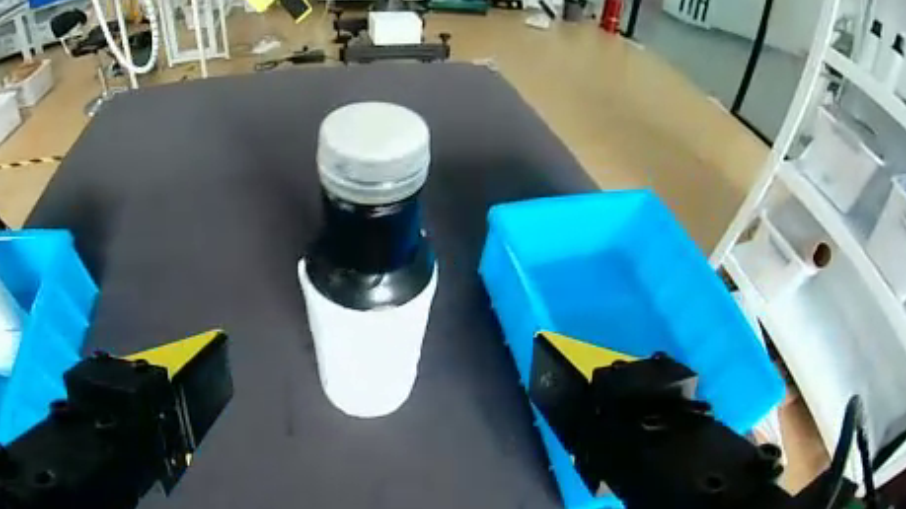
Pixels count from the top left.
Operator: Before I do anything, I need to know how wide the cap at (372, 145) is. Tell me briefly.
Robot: 38 mm
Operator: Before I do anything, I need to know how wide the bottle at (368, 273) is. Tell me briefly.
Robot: 60 mm
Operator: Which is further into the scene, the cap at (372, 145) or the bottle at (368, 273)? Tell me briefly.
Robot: The bottle, I'd say.
